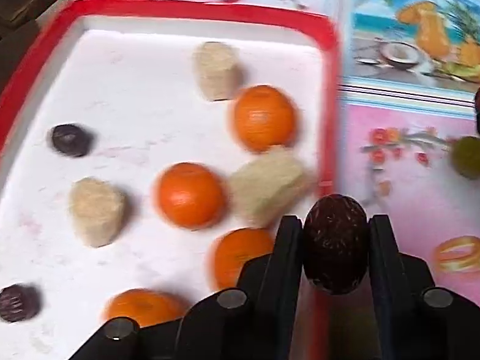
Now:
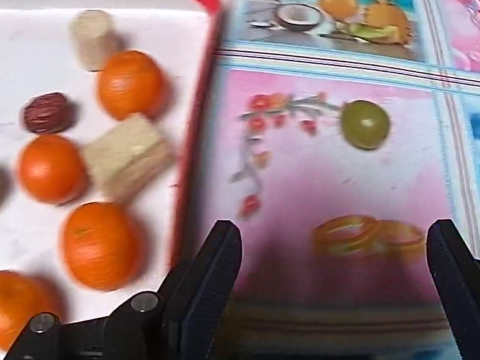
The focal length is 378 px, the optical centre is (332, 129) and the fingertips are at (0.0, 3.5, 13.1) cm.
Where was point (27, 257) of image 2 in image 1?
[159, 279]
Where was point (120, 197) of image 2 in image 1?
[267, 223]
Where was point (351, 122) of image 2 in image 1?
[457, 154]
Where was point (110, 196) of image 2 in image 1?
[259, 223]
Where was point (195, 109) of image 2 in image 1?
[324, 142]
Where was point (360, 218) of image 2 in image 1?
[470, 239]
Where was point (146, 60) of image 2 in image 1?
[278, 94]
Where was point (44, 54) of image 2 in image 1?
[153, 80]
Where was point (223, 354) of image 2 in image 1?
out of view
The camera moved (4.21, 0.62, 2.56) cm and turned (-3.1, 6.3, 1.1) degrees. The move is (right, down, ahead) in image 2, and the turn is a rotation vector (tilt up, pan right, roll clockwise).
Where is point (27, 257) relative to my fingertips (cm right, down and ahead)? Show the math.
In image 1: (159, 279)
Lens distortion: too large to triangulate
Depth ≈ 12.4 cm
Right of the camera ≈ -14.1 cm
Down from the camera ≈ 5.9 cm
From the fingertips = (right, down, depth) - fingertips = (-14.1, 5.9, 12.4) - (0.0, 3.5, 13.1) = (-14.1, 2.4, -0.7) cm
Between the fingers? no
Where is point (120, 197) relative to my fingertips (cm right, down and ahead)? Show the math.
In image 1: (267, 223)
Lens distortion: too large to triangulate
Depth ≈ 14.1 cm
Right of the camera ≈ -9.0 cm
Down from the camera ≈ 2.9 cm
From the fingertips = (right, down, depth) - fingertips = (-9.0, 2.9, 14.1) - (0.0, 3.5, 13.1) = (-9.0, -0.6, 1.0) cm
Between the fingers? no
